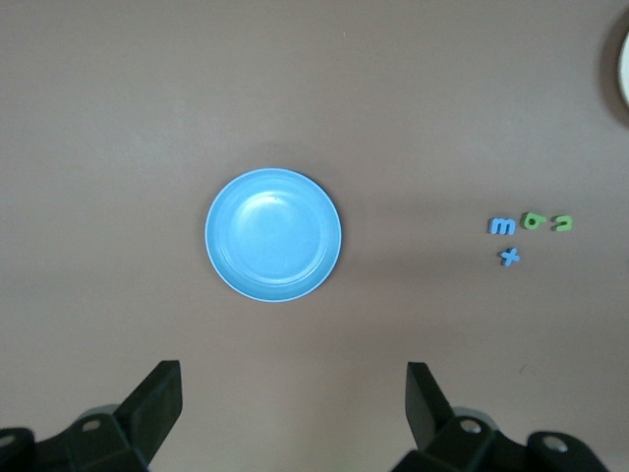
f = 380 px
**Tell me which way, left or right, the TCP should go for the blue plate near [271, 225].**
Left

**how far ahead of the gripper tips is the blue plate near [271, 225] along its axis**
0.420 m

